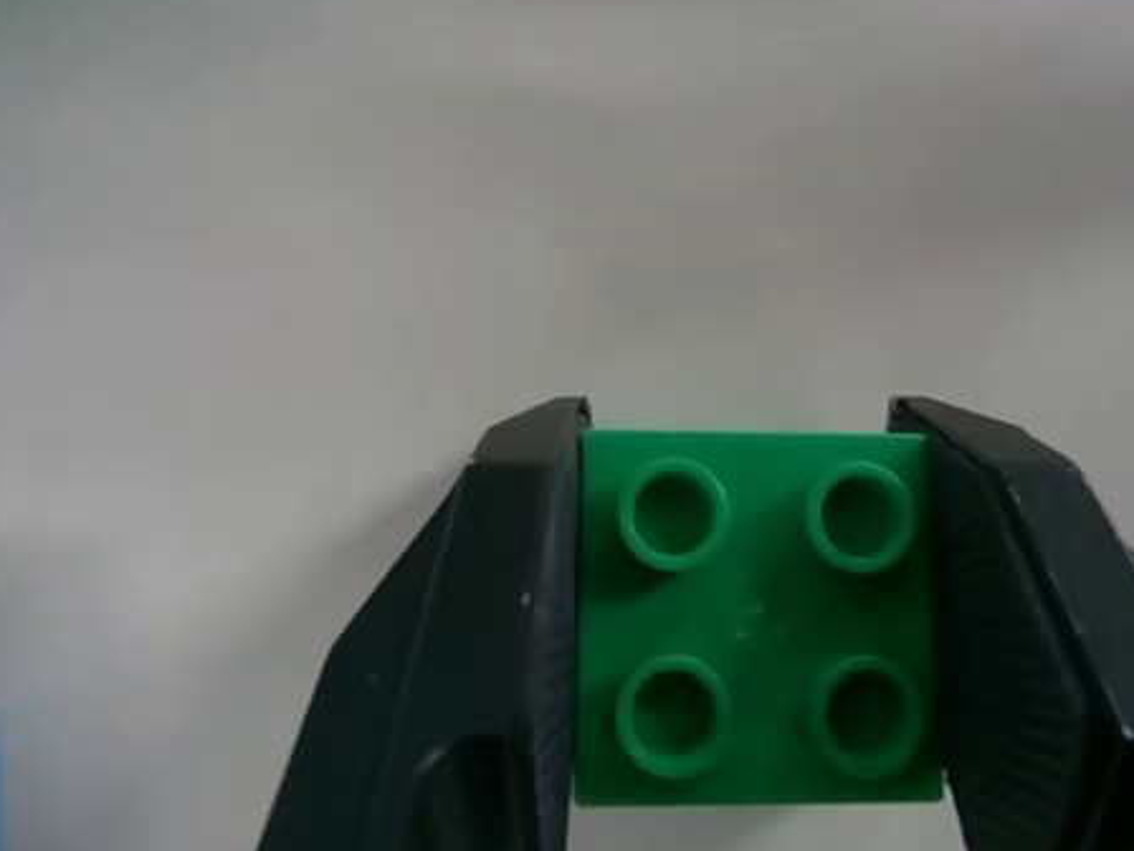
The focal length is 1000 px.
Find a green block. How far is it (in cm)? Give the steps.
Location: (758, 619)
Edges: (758, 434), (758, 804)
Apparent size = 804 - 434 = 370 px
Real size ~ 3.0 cm
Depth = focal length * real size / apparent size = 1000 * 3.0 / 370 = 8.1 cm
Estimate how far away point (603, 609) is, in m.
0.084
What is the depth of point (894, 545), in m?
0.082
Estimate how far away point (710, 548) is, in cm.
8.2
